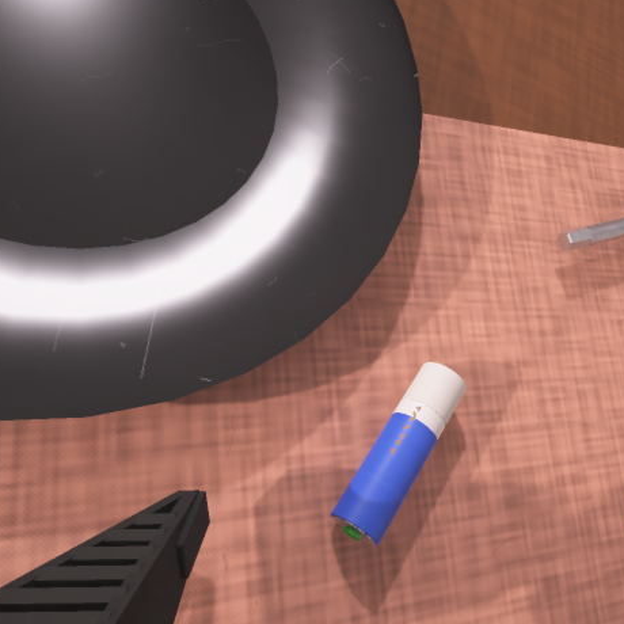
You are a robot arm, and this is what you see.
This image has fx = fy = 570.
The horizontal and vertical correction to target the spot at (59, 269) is 84 millimetres to the left and 47 millimetres up.
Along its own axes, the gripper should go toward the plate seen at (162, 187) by 66 millimetres to the left and 62 millimetres up.
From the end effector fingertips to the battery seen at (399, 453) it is 21 millimetres.
